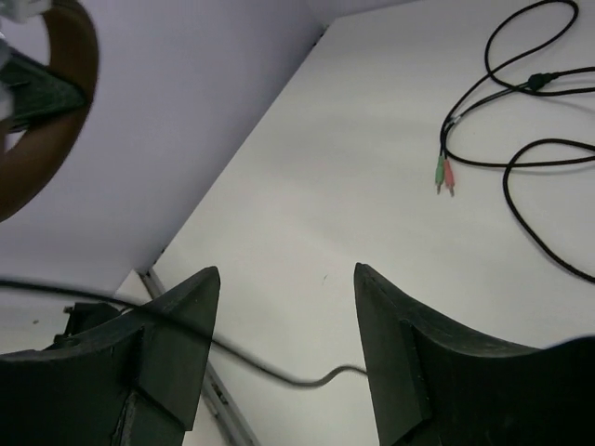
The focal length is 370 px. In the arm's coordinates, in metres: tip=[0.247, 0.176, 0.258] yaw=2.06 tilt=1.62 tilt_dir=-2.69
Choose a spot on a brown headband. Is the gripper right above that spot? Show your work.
Brown headband: at (30, 164)
Going straight down, the gripper lands at: (470, 413)
Offset right in the picture ≈ -0.177 m
Offset up in the picture ≈ 0.127 m
Picture right, in the arm's axes = (cos(yaw), sin(yaw)) = (cos(2.06), sin(2.06)) = (-0.470, 0.883)
Picture up, in the arm's axes = (-sin(yaw), cos(yaw)) = (-0.883, -0.470)
Move = offset right * picture right + offset up * picture up = -0.177 * (-0.470, 0.883) + 0.127 * (-0.883, -0.470) = (-0.029, -0.216) m
New position = tip + move = (0.247, 0.176) + (-0.029, -0.216) = (0.218, -0.040) m
Distance to move = sqrt((-0.029)^2 + (-0.216)^2) = 0.218 m
Lined up (within 0.02 m)? 0.218 >= 0.02, so no
